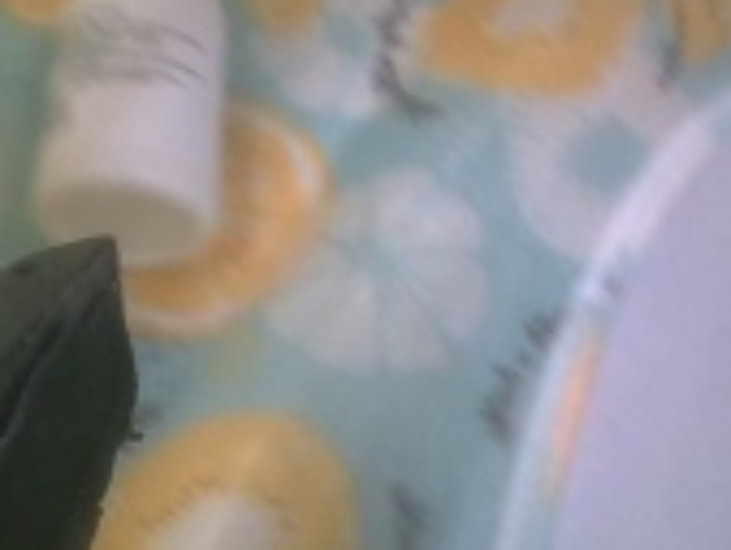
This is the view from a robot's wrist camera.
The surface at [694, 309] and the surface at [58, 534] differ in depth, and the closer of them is the surface at [58, 534].
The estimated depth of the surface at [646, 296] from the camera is 0.17 metres.
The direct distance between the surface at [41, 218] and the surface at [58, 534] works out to 0.11 metres.
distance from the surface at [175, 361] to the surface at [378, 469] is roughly 0.04 metres
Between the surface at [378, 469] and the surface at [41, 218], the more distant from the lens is the surface at [41, 218].
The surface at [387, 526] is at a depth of 0.15 metres.
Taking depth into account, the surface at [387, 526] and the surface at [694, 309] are 0.07 metres apart.
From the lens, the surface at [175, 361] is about 0.16 metres away.
